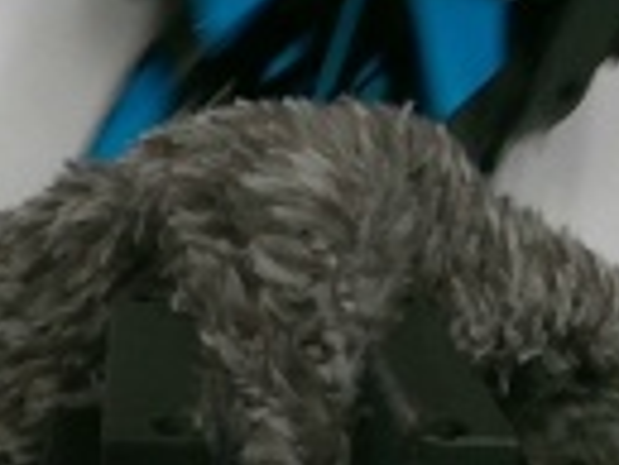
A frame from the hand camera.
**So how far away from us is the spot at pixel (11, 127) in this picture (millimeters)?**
188 millimeters

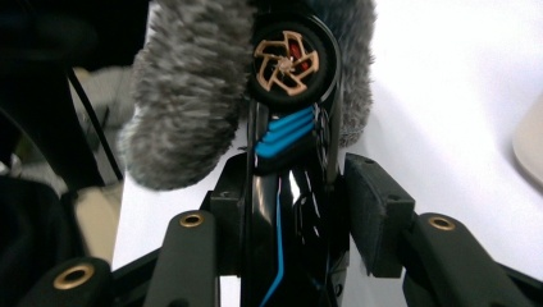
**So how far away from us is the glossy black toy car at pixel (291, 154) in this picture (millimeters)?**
77 millimeters

